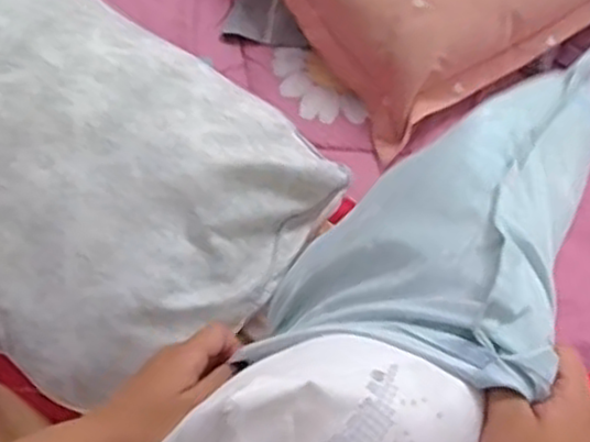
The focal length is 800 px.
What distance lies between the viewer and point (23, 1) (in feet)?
2.459

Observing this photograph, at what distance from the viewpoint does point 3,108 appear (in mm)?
717

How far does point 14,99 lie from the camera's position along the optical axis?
0.724 meters

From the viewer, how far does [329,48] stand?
1036 millimetres

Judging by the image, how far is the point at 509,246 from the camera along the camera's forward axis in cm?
44.5

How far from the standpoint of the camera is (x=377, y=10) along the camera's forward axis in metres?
0.970

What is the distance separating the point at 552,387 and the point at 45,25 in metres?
0.560

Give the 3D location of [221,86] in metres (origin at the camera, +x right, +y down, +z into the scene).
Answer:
(-0.073, -0.132, 0.786)

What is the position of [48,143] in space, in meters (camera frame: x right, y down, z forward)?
(-0.221, -0.069, 0.708)

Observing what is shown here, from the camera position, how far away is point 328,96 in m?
1.063

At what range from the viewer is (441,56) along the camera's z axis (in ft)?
3.142

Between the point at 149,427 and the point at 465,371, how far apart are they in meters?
0.201

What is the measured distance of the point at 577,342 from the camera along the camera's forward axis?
936 mm

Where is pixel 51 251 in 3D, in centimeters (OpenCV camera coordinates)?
(-21.6, 2.7, 69.5)
